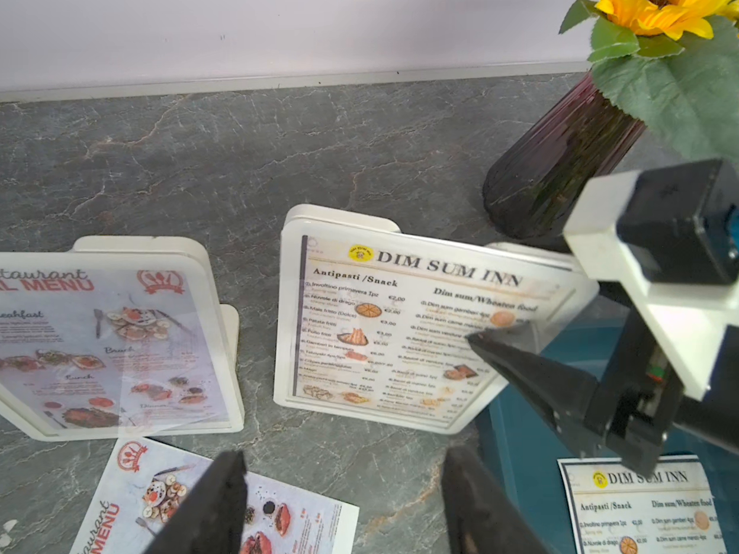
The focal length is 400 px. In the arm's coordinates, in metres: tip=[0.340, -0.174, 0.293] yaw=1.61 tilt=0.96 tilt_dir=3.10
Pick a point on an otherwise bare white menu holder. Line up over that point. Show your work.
Otherwise bare white menu holder: at (89, 337)
Going straight down, the gripper lands at: (297, 474)
Error right in the image ≈ -0.126 m
Error up in the image ≈ 0.064 m
Image right, in the arm's axes = (cos(yaw), sin(yaw)) = (cos(1.61), sin(1.61)) = (-0.039, 0.999)
Image up, in the arm's axes = (-sin(yaw), cos(yaw)) = (-0.999, -0.039)
Move = error right · image right + error up · image up = -0.126 · (-0.039, 0.999) + 0.064 · (-0.999, -0.039) = (-0.059, -0.128) m
Target = tip + move = (0.340, -0.174) + (-0.059, -0.128) = (0.281, -0.302) m
Length of the move = √((-0.059)² + (-0.128)²) = 0.141 m
Lined up to begin with (within 0.02 m)? 0.141 ≥ 0.02, so no
